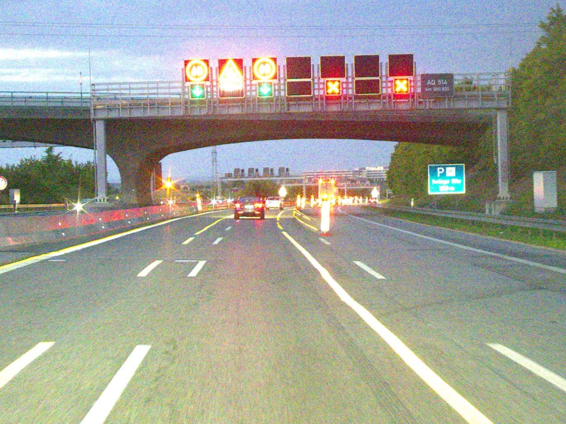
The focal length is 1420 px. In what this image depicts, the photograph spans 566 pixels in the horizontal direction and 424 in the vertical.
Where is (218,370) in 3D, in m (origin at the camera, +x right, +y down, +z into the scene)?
(-0.55, 1.36, 12.28)

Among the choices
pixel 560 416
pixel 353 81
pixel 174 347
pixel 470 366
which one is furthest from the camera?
pixel 353 81

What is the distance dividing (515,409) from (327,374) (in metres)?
2.39

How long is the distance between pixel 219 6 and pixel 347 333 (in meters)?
60.9

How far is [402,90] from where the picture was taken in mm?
75367

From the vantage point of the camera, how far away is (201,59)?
75.6 metres

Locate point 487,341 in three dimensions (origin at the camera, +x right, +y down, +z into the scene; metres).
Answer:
(2.13, 1.33, 14.86)

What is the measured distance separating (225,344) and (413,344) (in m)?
1.93

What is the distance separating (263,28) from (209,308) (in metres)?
57.2

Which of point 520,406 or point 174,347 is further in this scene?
point 174,347

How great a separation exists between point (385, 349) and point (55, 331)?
3.85 meters

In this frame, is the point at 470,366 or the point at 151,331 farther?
the point at 151,331

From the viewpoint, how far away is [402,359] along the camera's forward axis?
43.1 feet

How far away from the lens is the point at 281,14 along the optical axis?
75457 millimetres

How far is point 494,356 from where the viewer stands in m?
13.4

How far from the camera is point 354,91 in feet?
247

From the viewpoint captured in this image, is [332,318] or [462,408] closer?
[462,408]

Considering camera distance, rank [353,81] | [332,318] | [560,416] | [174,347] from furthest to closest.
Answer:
[353,81]
[332,318]
[174,347]
[560,416]

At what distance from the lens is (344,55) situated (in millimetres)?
75477

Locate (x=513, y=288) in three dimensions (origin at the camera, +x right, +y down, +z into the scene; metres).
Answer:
(3.76, 1.23, 23.35)

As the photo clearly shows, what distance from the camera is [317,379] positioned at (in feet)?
38.7

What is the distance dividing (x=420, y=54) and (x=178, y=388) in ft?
216

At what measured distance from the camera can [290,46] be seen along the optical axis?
75442mm
